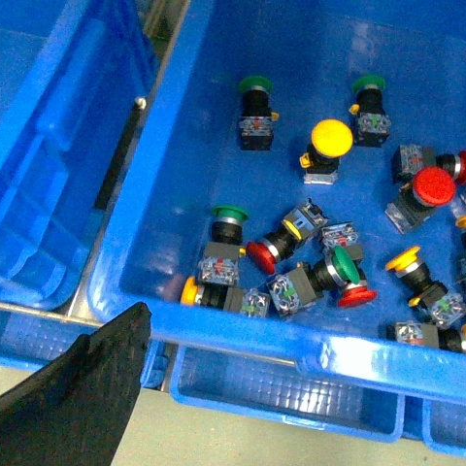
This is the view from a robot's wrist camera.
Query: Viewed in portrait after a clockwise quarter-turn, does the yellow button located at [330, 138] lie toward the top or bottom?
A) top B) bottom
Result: B
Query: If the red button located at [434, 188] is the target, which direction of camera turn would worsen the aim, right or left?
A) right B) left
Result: B
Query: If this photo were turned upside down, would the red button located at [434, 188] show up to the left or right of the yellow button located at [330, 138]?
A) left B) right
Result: A
